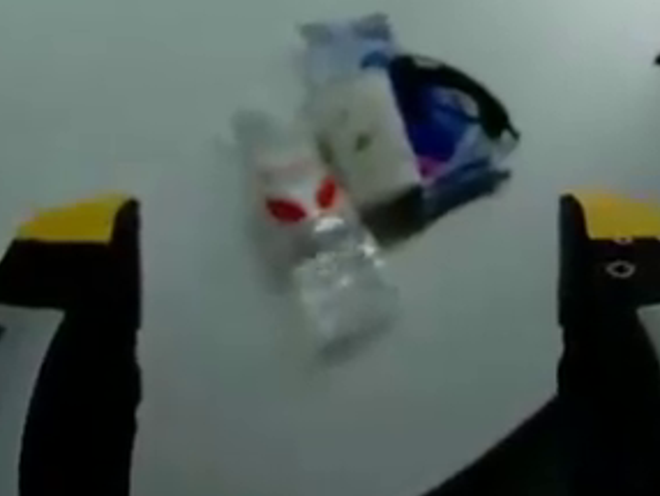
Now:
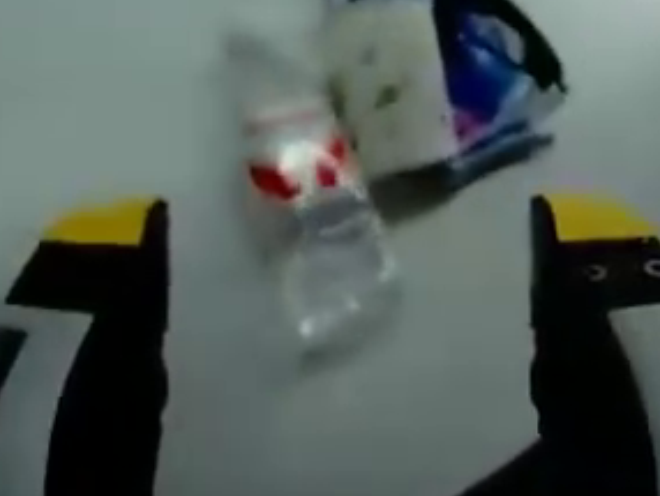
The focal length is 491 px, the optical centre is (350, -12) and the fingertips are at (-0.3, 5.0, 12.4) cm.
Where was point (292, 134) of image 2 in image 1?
[294, 177]
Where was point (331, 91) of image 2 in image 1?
[321, 145]
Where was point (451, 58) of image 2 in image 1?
[411, 117]
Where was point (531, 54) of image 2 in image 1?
[484, 110]
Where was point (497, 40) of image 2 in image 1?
[456, 104]
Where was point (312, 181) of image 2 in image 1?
[313, 205]
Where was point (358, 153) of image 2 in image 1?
[347, 190]
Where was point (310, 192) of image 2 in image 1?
[312, 215]
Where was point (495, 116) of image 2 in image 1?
[451, 156]
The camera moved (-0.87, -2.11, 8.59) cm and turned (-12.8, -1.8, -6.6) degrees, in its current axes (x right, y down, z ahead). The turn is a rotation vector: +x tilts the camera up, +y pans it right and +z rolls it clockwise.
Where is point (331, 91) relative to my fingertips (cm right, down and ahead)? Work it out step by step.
Match in image 1: (321, 145)
Lens distortion: too large to triangulate
Depth by eye: about 23.1 cm
Right of the camera = (x - centre x) * depth / focal length = (331 - 350) * 23.1 / 491 = -0.9 cm
Down from the camera = (y - centre y) * depth / focal length = (91 - (-12)) * 23.1 / 491 = 4.8 cm
From the fingertips = (right, down, depth) - fingertips = (-0.9, 4.8, 23.1) - (-0.3, 5.0, 12.4) = (-0.6, -0.2, 10.7) cm
Would closing now pinch that exact spot? no
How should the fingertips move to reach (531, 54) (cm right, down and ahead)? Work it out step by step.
Match in image 1: (484, 110)
Lens distortion: too large to triangulate
Depth by eye: about 35.1 cm
Right of the camera: about 13.7 cm
Down from the camera: about 4.9 cm
From the fingertips = (right, down, depth) - fingertips = (13.7, 4.9, 35.1) - (-0.3, 5.0, 12.4) = (14.0, -0.1, 22.7) cm
Would closing now pinch that exact spot? no
